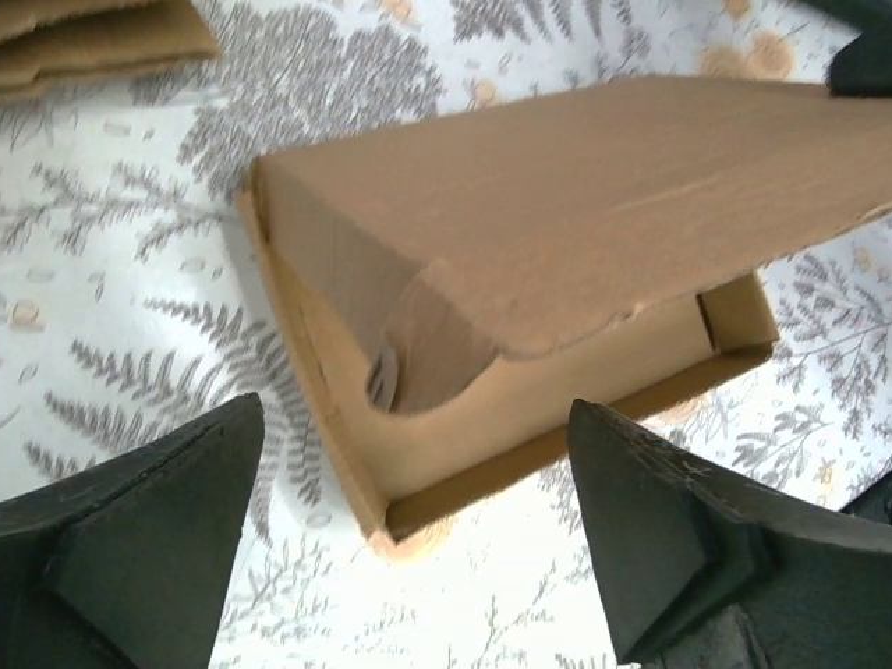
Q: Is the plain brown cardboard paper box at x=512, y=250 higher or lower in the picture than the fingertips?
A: Higher
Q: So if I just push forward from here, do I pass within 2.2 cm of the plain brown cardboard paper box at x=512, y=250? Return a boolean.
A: False
